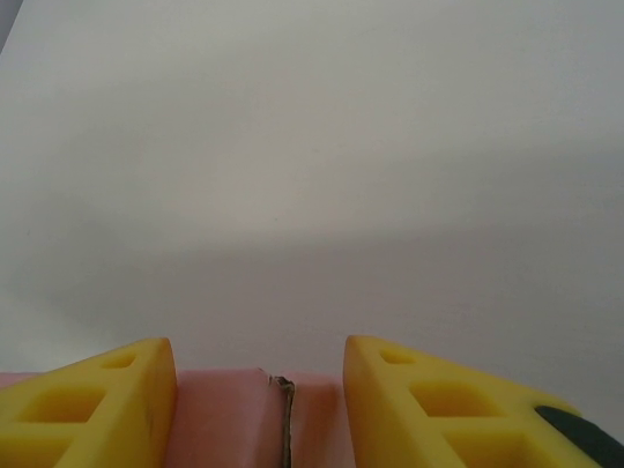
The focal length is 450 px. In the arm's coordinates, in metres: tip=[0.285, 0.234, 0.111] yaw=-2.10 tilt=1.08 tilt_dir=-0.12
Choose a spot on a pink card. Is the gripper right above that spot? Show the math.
Pink card: pixel (231, 417)
Spot straight below the gripper: (267, 362)
Error right in the image ≈ -0.006 m
Error up in the image ≈ -0.010 m
Image right, in the arm's axes = (cos(yaw), sin(yaw)) = (cos(-2.10), sin(-2.10)) = (-0.505, -0.863)
Image up, in the arm's axes = (-sin(yaw), cos(yaw)) = (0.863, -0.505)
Move = error right × image right + error up × image up = -0.006 × (-0.505, -0.863) + (-0.010) × (0.863, -0.505) = (-0.006, 0.010) m
New position = tip + move = (0.285, 0.234) + (-0.006, 0.010) = (0.279, 0.244) m
Length of the move = √((-0.006)² + 0.010²) = 0.012 m
Lined up (within 0.02 m)? 0.012 < 0.02, so yes
